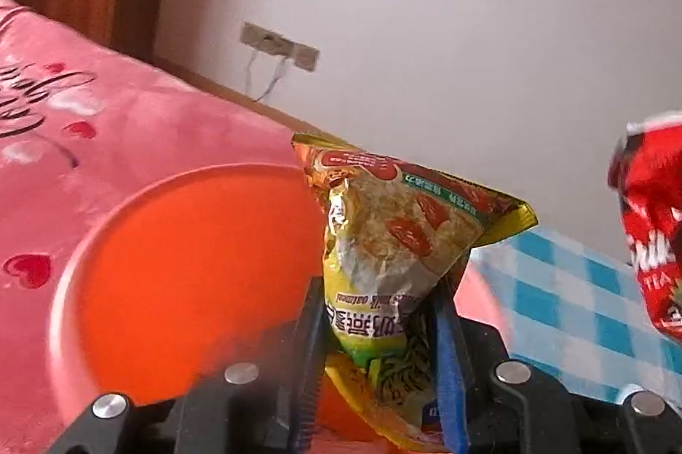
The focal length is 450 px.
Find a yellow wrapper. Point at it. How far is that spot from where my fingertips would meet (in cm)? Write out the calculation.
Where the fingertips would meet: at (377, 292), depth ~ 13.1 cm
Yellow wrapper: at (403, 228), depth ~ 11.2 cm
Forward = object depth - fingertip depth = 11.2 - 13.1 = -1.9 cm
Right of the fingertips ~ 0.7 cm
Down from the fingertips ~ -2.2 cm
Total distance = sqrt(forward**2 + right**2 + down**2) = sqrt((-1.9)**2 + 0.7**2 + (-2.2)**2) = 3.0 cm
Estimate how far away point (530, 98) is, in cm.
148.7
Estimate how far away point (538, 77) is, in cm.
144.5
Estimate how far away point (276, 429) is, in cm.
6.8
